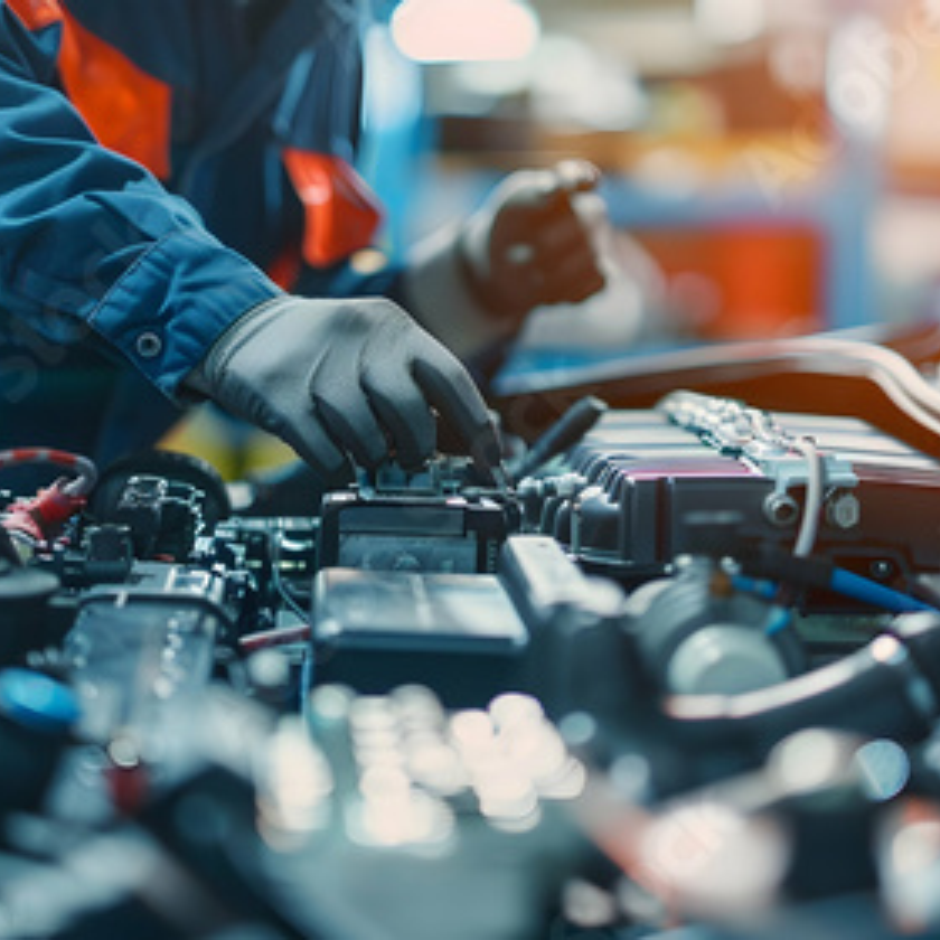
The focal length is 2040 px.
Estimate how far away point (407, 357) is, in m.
1.237
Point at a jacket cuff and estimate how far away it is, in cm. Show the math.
Position in the image: (179, 303)
Edge pixels: (119, 350), (240, 256)
Apparent size = sqrt((240 - 119)^2 + (350 - 256)^2) = 153 px
True size ≈ 9.4 cm
Depth = focal length * true size / apparent size = 2040 * 9.4 / 153 = 125.3 cm
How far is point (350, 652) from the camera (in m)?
1.032
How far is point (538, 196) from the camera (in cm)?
175.3
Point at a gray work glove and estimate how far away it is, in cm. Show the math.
Position in the image: (347, 384)
Edge pixels: (213, 350), (491, 421)
Apparent size = sqrt((491 - 213)^2 + (421 - 350)^2) = 287 px
True size ≈ 17.4 cm
Depth = focal length * true size / apparent size = 2040 * 17.4 / 287 = 123.7 cm
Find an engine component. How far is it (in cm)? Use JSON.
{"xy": [763, 491], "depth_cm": 122.4}
